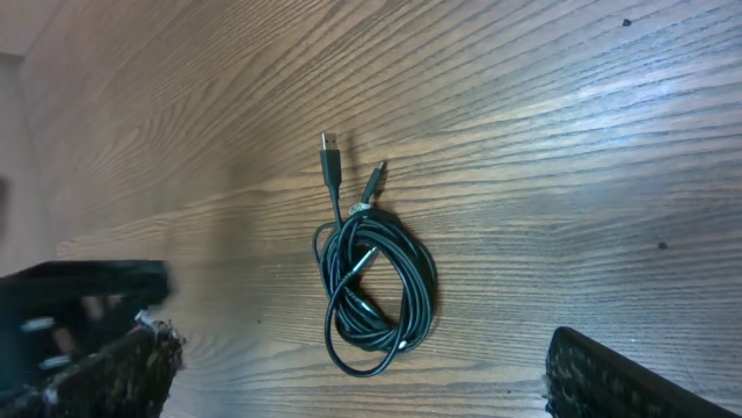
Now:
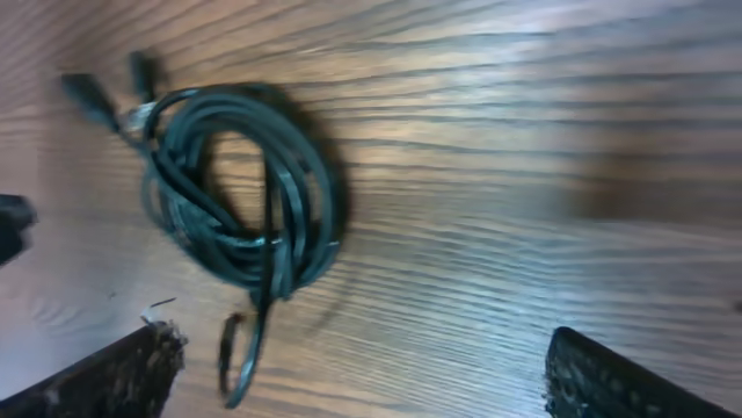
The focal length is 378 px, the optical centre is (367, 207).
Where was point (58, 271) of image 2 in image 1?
[218, 311]
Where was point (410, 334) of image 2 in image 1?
[478, 306]
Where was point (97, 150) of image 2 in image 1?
[264, 216]
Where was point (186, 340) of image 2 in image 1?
[316, 348]
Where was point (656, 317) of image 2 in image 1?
[621, 262]
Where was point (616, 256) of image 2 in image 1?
[589, 228]
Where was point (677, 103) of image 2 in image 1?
[596, 143]
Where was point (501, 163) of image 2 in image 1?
[516, 186]
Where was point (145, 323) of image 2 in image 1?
[284, 341]
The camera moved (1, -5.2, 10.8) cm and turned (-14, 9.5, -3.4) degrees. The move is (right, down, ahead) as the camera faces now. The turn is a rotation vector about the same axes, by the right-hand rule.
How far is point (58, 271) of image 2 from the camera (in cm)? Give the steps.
Match in image 1: (218, 311)
Lens distortion: small
Corrected for the turn = (218, 311) rotated by (14, -9.5, 3.4) degrees = (143, 209)
Shift in x = 143 - 58 = 85 px
Pixels from centre = 143 - 367 = -224 px
Depth = (focal length × move right - pixels from centre × move ahead) / shift = (378 × 1 - (-224) × 10.8) / 85 = (378 - (-2419.2)) / 85 = 2797.2 / 85 = 32.9 cm
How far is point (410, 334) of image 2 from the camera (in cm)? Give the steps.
Match in image 1: (478, 306)
Lens distortion: small
Corrected for the turn = (478, 306) rotated by (14, -9.5, 3.4) degrees = (407, 214)
Shift in y = 214 - 334 = -120 px
Pixels from centre = 214 - 207 = 7 px
Depth = (focal length × move down - pixels from centre × move ahead) / shift = (378 × (-5.2) - 7 × 10.8) / (-120) = (-1965.6 - 75.6) / (-120) = -2041.2 / (-120) = 17.0 cm
